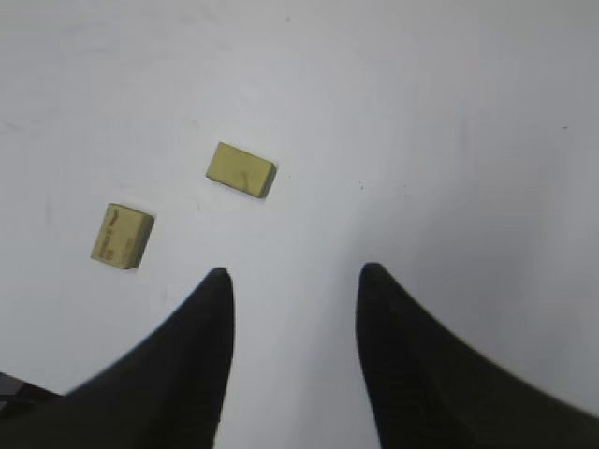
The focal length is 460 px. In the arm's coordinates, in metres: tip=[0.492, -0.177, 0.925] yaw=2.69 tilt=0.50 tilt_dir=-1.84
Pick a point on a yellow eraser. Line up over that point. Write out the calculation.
Yellow eraser: at (125, 228)
Where the gripper would land: (316, 268)
Error right in the picture ≈ -0.103 m
Error up in the picture ≈ 0.023 m
Picture right, in the arm's axes = (cos(yaw), sin(yaw)) = (cos(2.69), sin(2.69)) = (-0.900, 0.436)
Picture up, in the arm's axes = (-sin(yaw), cos(yaw)) = (-0.436, -0.900)
Move = error right × picture right + error up × picture up = -0.103 × (-0.900, 0.436) + 0.023 × (-0.436, -0.900) = (0.083, -0.066) m
Goal = tip + move = (0.492, -0.177) + (0.083, -0.066) = (0.575, -0.243) m
Length of the move = √(0.083² + (-0.066)²) = 0.106 m
Already lined up (within 0.02 m)? 0.106 ≥ 0.02, so no
